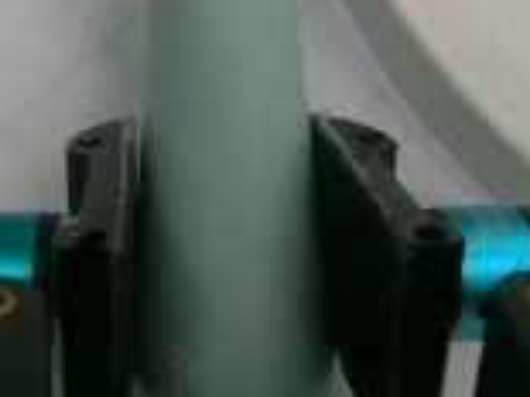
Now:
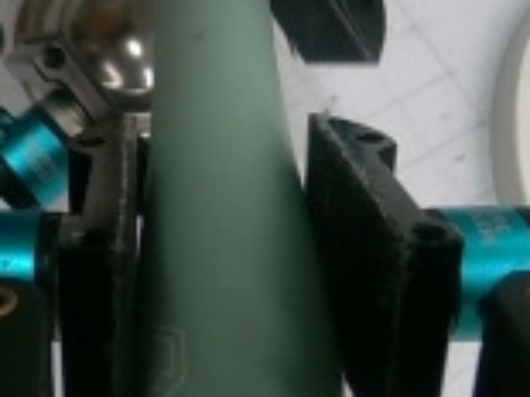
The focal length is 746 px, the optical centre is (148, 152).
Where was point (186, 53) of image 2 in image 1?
moved
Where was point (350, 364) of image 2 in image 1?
on the gripper
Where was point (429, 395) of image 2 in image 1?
on the gripper
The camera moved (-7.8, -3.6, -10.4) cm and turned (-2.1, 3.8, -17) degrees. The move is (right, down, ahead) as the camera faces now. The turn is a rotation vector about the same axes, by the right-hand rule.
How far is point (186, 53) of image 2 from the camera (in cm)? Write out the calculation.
Match in image 1: it moved, so can't triangulate
Depth ~ 10.4 cm
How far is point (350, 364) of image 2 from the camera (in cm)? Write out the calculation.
Match in image 1: it moves with the camera, so can't triangulate
Depth ~ 7.6 cm
